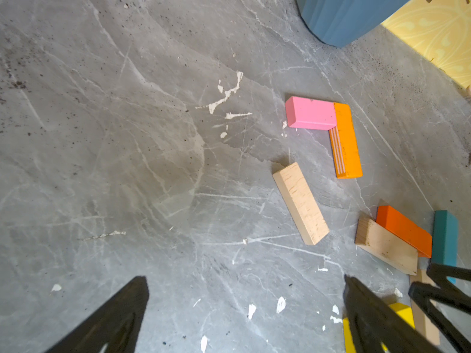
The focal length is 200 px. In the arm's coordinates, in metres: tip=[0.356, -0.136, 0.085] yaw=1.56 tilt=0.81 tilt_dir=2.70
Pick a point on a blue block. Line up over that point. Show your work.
Blue block: at (445, 233)
Where the gripper would land: (203, 262)
Offset right in the image: about 0.337 m
Offset up in the image: about 0.018 m
Image right, in the arm's axes = (cos(yaw), sin(yaw)) = (cos(1.56), sin(1.56)) = (0.011, 1.000)
Image up, in the arm's axes = (-sin(yaw), cos(yaw)) = (-1.000, 0.011)
Move = offset right * image right + offset up * image up = 0.337 * (0.011, 1.000) + 0.018 * (-1.000, 0.011) = (-0.014, 0.337) m
Goal = tip + move = (0.356, -0.136) + (-0.014, 0.337) = (0.342, 0.201) m
Length of the move = sqrt((-0.014)^2 + 0.337^2) = 0.337 m
Lined up before the move (within 0.02 m)? 0.337 >= 0.02, so no
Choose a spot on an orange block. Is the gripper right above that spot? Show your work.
Orange block: at (391, 219)
Where the gripper would land: (203, 262)
Offset right in the image: about 0.219 m
Offset up in the image: about 0.034 m
Image right, in the arm's axes = (cos(yaw), sin(yaw)) = (cos(1.56), sin(1.56)) = (0.011, 1.000)
Image up, in the arm's axes = (-sin(yaw), cos(yaw)) = (-1.000, 0.011)
Move = offset right * image right + offset up * image up = 0.219 * (0.011, 1.000) + 0.034 * (-1.000, 0.011) = (-0.032, 0.219) m
Goal = tip + move = (0.356, -0.136) + (-0.032, 0.219) = (0.324, 0.083) m
Length of the move = sqrt((-0.032)^2 + 0.219^2) = 0.221 m
Lined up (within 0.02 m)? 0.221 >= 0.02, so no
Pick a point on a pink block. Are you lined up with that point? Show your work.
Pink block: at (309, 114)
Where the gripper would land: (203, 262)
Offset right in the image: about 0.107 m
Offset up in the image: about 0.139 m
Image right, in the arm's axes = (cos(yaw), sin(yaw)) = (cos(1.56), sin(1.56)) = (0.011, 1.000)
Image up, in the arm's axes = (-sin(yaw), cos(yaw)) = (-1.000, 0.011)
Move = offset right * image right + offset up * image up = 0.107 * (0.011, 1.000) + 0.139 * (-1.000, 0.011) = (-0.138, 0.109) m
Goal = tip + move = (0.356, -0.136) + (-0.138, 0.109) = (0.218, -0.027) m
Length of the move = sqrt((-0.138)^2 + 0.109^2) = 0.176 m
Lined up (within 0.02 m)? 0.176 >= 0.02, so no
